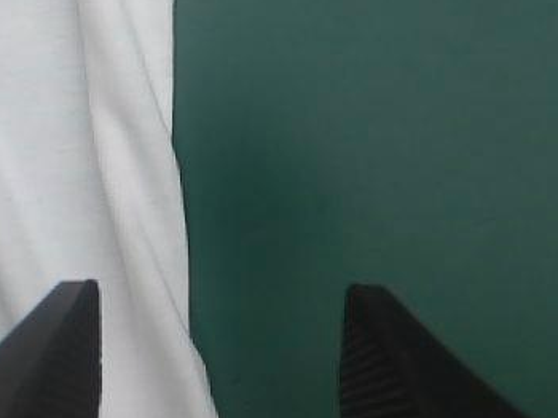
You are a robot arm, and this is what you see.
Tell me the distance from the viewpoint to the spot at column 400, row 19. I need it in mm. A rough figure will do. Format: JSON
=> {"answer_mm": 293}
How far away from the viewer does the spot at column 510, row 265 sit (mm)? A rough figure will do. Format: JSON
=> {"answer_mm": 305}
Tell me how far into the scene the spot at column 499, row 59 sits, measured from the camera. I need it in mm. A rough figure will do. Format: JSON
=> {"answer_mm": 297}
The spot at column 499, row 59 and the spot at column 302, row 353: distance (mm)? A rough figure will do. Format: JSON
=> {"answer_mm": 132}
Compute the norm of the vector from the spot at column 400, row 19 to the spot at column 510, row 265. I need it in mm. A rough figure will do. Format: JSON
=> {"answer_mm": 100}
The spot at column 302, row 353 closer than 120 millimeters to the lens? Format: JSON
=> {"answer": false}
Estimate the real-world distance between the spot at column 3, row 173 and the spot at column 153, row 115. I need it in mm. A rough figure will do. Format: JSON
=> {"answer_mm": 60}
